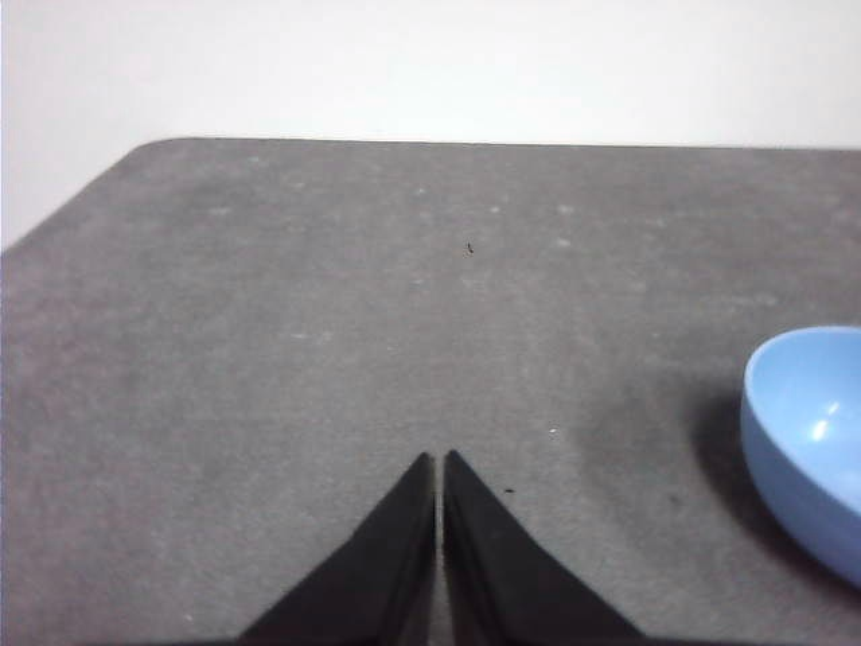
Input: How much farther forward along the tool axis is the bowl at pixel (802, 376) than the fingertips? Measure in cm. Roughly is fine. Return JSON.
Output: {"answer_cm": 16}
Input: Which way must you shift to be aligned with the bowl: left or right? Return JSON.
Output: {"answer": "right"}
